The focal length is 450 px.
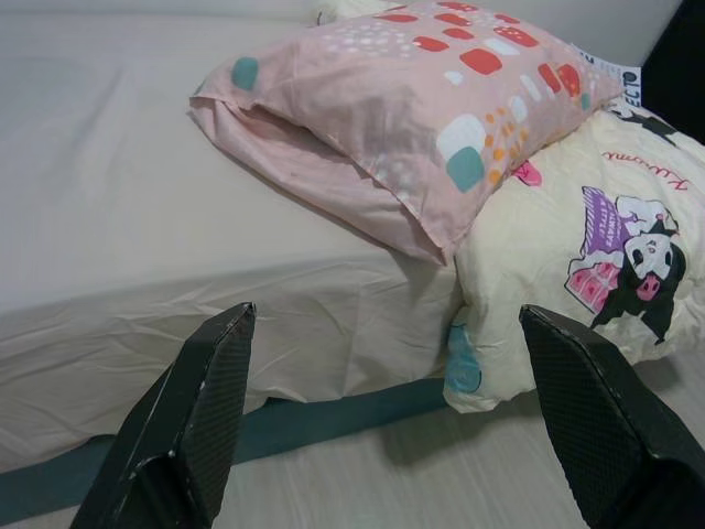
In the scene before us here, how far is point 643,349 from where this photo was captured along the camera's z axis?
2.273 feet

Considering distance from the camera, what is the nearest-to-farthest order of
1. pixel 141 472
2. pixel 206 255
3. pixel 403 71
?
1. pixel 141 472
2. pixel 206 255
3. pixel 403 71

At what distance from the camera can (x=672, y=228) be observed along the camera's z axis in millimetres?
647

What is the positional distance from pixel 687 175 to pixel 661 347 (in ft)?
0.966

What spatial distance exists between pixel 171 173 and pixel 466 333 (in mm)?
416

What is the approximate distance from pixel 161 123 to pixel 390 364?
0.455m

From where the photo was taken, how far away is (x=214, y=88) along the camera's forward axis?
1.883 ft

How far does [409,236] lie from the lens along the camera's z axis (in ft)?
1.550

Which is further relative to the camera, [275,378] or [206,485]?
[275,378]

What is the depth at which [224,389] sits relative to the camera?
8.5cm

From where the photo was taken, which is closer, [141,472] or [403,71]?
[141,472]

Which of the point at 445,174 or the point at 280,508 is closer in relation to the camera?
the point at 445,174

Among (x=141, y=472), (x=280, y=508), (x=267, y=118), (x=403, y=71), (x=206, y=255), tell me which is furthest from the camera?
(x=280, y=508)

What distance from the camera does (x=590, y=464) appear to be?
7.9cm

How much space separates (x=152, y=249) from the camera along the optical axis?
17.59 inches

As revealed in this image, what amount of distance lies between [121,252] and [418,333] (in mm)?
358

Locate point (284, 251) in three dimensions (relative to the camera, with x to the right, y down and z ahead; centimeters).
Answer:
(-8.9, -0.7, 46.8)

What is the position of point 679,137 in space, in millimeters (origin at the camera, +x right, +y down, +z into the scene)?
(599, -233, 847)

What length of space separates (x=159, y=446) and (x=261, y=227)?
0.434 m

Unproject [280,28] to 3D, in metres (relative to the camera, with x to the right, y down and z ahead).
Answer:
(-0.195, -0.507, 0.950)

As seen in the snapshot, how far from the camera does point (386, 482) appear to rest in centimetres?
74.5

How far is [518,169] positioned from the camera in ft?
1.977

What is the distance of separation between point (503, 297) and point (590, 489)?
0.456 metres
